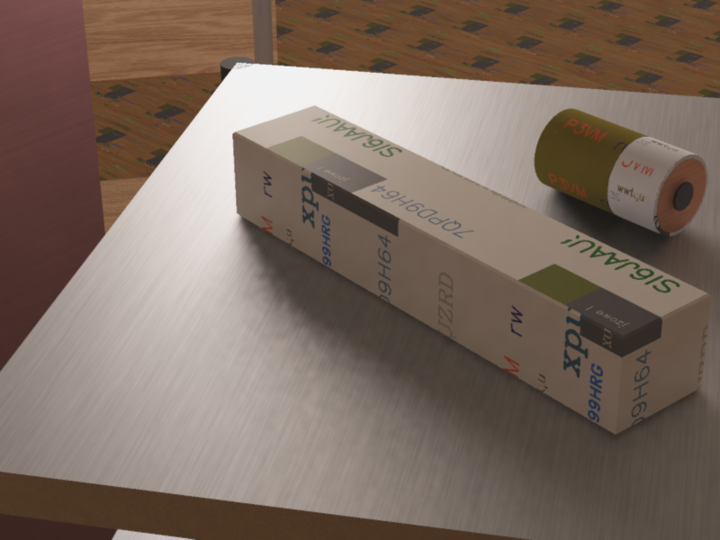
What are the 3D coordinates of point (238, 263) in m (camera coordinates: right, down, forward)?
(-0.045, -0.003, 0.603)

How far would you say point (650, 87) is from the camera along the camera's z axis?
3912 mm

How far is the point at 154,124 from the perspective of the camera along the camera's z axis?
375.0 cm

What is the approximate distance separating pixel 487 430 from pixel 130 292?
0.501ft

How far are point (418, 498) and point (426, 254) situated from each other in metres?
0.10

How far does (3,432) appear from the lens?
0.51m

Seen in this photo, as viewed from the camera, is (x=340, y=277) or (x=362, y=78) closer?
(x=340, y=277)

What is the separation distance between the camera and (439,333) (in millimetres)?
557

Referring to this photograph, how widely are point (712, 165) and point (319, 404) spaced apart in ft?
0.79

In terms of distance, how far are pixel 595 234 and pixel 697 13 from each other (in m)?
3.89

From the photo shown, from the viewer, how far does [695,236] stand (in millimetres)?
618

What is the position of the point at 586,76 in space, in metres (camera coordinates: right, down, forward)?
(0.561, -0.480, 3.982)

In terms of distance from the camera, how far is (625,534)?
46.0 centimetres

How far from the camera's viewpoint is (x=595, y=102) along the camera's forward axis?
0.73m

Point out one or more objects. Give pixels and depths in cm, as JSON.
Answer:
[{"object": "box", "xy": [477, 265], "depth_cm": 52.8}]

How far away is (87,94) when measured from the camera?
1.33m

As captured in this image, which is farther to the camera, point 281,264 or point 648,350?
point 281,264
